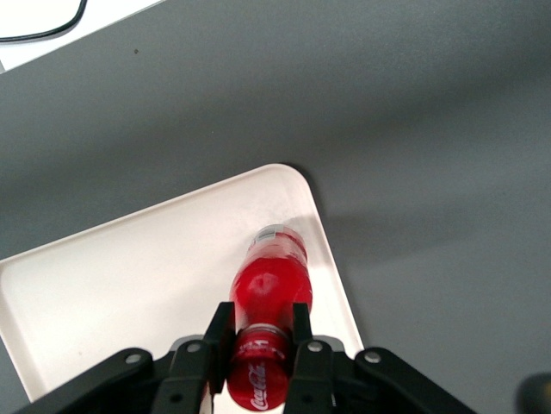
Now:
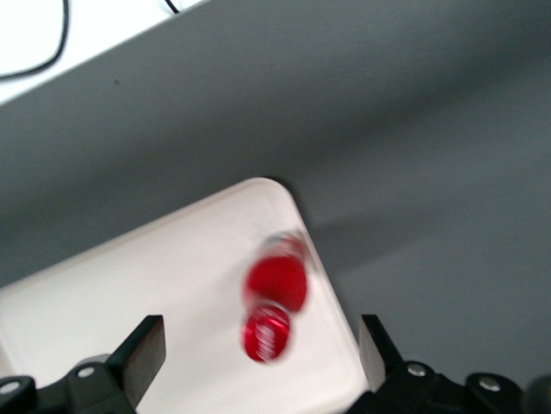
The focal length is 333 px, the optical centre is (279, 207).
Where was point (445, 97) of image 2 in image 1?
[484, 93]
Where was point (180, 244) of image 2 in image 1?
[190, 226]
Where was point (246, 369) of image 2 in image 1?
hidden
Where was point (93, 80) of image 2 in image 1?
[112, 48]
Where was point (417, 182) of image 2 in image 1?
[444, 182]
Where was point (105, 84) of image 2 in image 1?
[124, 53]
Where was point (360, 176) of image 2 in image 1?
[383, 170]
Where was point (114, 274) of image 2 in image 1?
[123, 250]
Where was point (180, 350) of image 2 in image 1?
[183, 332]
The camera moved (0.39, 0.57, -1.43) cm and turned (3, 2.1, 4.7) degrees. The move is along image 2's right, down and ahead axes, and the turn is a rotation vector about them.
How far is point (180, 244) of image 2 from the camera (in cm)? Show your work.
Match in image 1: (190, 226)
Lens distortion: small
Without the rotation = (190, 226) rotated by (-3, -2.1, -4.7) degrees = (179, 252)
Disparity in y = 252 - 244 = 8 px, too small to triangulate
Depth by eye: about 35.2 cm
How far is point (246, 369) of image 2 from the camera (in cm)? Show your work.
Match in image 1: hidden, so can't triangulate
Depth by eye: about 36.2 cm
